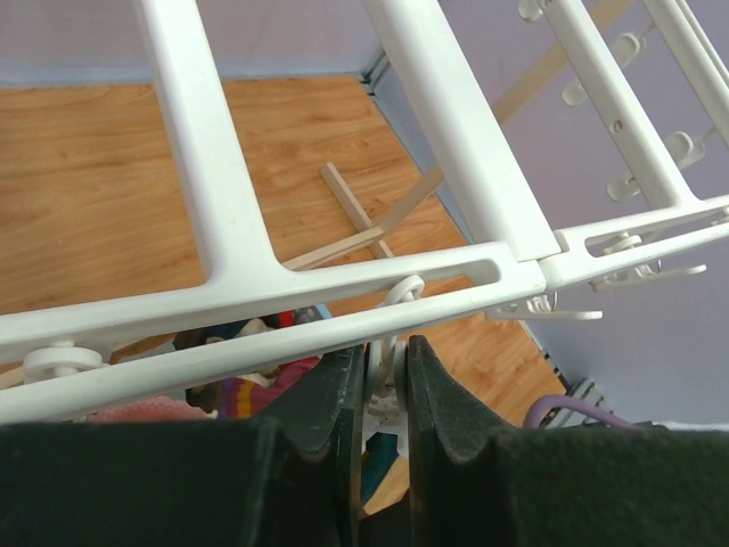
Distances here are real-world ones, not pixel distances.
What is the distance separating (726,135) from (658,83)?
0.501 metres

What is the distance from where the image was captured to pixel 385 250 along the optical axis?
29.15 inches

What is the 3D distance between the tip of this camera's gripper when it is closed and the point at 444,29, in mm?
114

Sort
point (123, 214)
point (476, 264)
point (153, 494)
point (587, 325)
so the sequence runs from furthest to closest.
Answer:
point (587, 325) > point (123, 214) > point (476, 264) > point (153, 494)

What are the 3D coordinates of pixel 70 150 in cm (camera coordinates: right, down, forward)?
(-33.9, -14.1, 58.1)

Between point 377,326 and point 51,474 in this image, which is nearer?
point 51,474

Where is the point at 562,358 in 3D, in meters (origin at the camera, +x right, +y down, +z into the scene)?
(0.378, 0.162, 0.916)

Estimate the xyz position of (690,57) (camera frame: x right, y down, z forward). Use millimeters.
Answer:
(172, -114, 248)

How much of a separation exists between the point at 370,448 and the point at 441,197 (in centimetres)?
54.6

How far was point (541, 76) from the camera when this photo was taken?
488mm

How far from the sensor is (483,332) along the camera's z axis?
798 mm

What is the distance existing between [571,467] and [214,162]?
95mm

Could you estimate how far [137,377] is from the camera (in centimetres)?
9.0

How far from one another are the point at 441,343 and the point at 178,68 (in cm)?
66.2

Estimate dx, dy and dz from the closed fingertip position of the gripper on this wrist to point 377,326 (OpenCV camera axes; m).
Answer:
(-0.004, -0.008, -0.033)

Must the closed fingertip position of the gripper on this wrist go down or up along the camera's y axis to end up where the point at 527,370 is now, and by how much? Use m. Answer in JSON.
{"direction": "down", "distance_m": 0.144}

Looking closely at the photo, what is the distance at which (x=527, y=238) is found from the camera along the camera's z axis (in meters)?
0.147

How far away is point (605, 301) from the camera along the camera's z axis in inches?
32.07

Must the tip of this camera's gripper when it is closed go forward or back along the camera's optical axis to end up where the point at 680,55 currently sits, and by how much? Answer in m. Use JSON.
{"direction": "forward", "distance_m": 0.104}

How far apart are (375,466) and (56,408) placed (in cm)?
41.4

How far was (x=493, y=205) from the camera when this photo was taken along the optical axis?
148 millimetres

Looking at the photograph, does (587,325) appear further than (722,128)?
Yes

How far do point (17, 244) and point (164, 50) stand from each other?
1.617ft

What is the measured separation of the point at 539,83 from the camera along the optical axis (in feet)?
1.616

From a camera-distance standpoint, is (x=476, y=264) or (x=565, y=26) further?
(x=565, y=26)

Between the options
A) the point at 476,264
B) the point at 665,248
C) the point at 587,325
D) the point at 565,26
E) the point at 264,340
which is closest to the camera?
the point at 264,340

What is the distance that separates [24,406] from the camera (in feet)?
0.271
